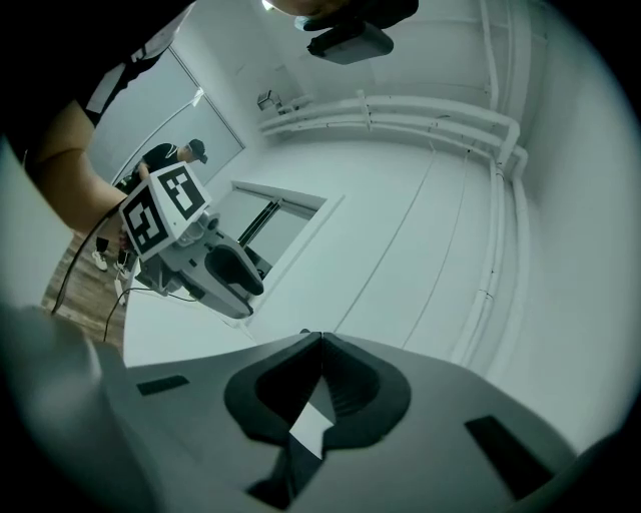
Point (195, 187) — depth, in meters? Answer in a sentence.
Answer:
From the viewpoint of this photo, point (195, 187) is 0.126m away.
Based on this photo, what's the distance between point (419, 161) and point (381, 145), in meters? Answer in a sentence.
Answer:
In the real scene, point (419, 161) and point (381, 145) are separated by 0.485m, point to point.
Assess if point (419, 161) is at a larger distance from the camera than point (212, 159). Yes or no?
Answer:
No.
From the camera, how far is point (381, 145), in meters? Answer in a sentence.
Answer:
Point (381, 145) appears at a camera distance of 1.321m.
